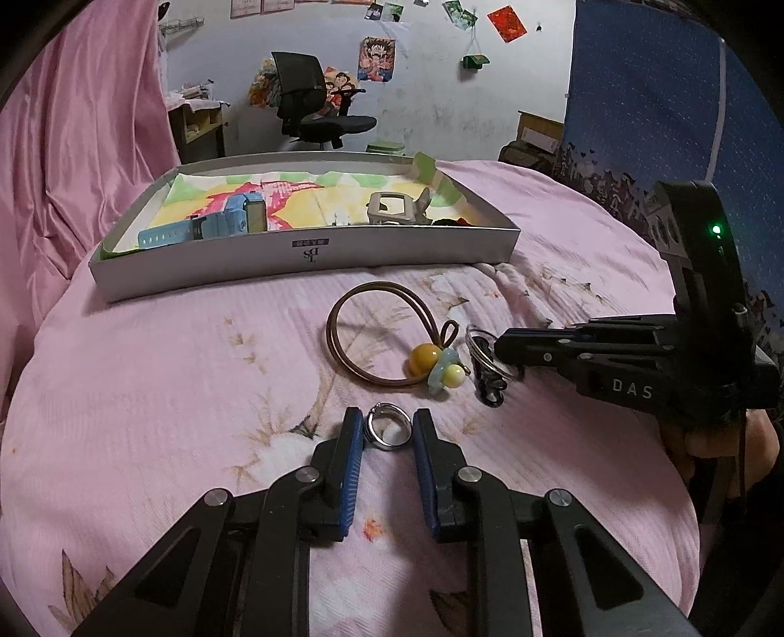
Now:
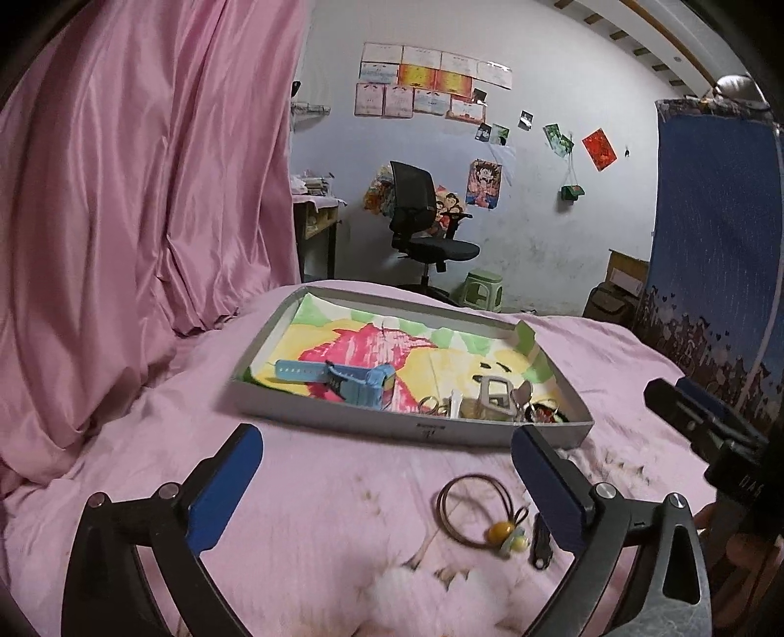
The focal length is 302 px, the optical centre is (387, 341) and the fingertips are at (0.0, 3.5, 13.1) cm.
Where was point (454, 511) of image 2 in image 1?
[356, 340]
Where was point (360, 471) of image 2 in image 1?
[231, 314]
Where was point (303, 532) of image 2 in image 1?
[163, 404]
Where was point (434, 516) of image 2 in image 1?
[327, 352]
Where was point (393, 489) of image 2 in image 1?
[274, 329]
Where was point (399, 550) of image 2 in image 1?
[286, 406]
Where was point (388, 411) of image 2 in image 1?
[255, 235]
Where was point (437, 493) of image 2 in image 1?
[326, 318]
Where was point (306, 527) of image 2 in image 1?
[166, 397]
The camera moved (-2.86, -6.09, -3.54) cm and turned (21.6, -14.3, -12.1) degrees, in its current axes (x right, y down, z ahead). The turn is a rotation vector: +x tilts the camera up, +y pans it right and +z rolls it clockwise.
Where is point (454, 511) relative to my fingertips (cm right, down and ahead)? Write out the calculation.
Match in image 1: (356, 340)
Lens distortion: too large to triangulate
Depth by eye ≈ 17.7 cm
Right of the camera ≈ 4.5 cm
Down from the camera ≈ 11.5 cm
Offset = (right, down, depth) − fingertips = (4.5, 11.5, 17.7) − (0.0, 3.5, 13.1) = (4.5, 8.0, 4.6) cm
Between the fingers? no
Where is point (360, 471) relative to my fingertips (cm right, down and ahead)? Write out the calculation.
Match in image 1: (231, 314)
Lens distortion: too large to triangulate
Depth by eye ≈ 19.8 cm
Right of the camera ≈ -1.9 cm
Down from the camera ≈ 9.1 cm
Offset = (right, down, depth) − fingertips = (-1.9, 9.1, 19.8) − (0.0, 3.5, 13.1) = (-1.9, 5.6, 6.7) cm
Between the fingers? no
